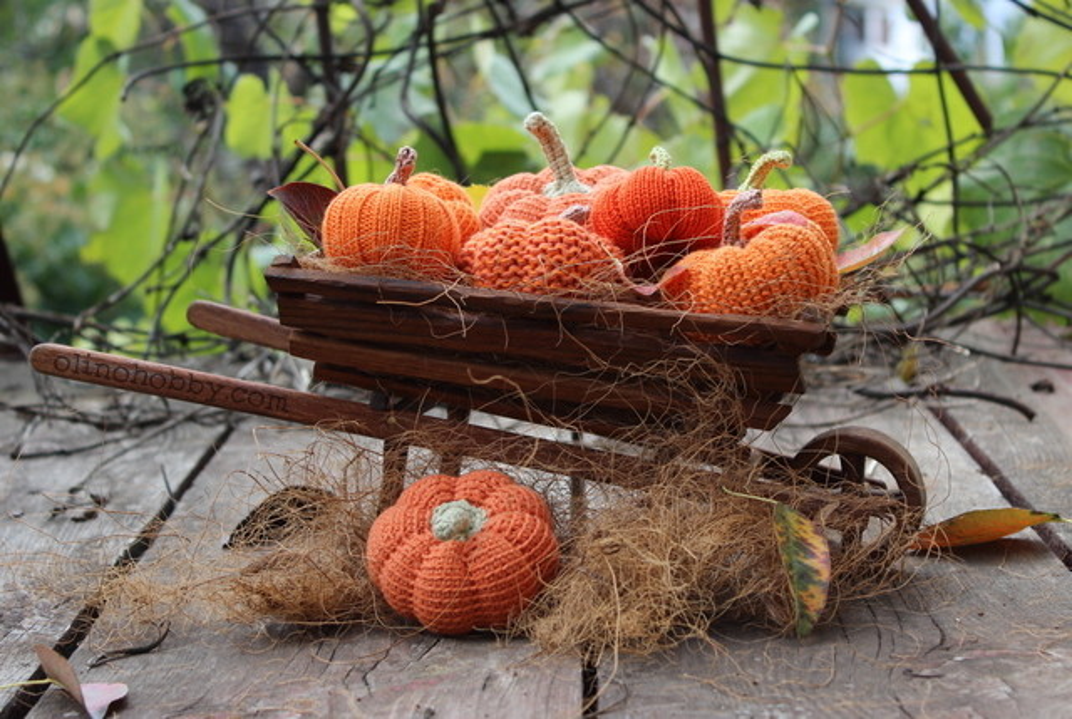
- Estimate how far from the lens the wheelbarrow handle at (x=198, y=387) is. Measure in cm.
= 69.5
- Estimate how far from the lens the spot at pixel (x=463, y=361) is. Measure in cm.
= 67.8
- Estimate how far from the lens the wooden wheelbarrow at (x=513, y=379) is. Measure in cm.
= 67.3
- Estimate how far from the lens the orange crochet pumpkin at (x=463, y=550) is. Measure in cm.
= 63.1
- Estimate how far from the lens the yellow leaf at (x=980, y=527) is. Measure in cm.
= 69.5
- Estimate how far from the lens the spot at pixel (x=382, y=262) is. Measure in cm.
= 66.6
